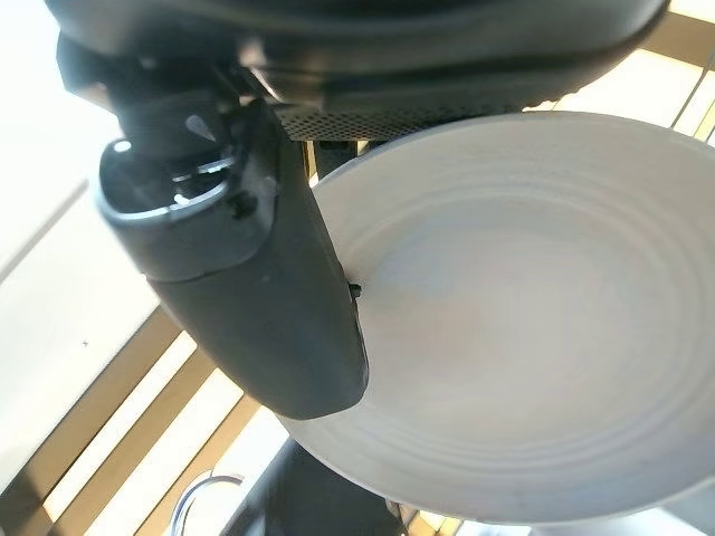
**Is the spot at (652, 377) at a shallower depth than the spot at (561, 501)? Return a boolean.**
True

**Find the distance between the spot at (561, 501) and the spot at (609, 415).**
45mm.

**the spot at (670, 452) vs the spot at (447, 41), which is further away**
The spot at (670, 452).

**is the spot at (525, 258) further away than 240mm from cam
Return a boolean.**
False

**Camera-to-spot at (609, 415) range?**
134mm.

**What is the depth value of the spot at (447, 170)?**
84mm.

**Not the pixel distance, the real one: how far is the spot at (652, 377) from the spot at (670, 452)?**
29mm.

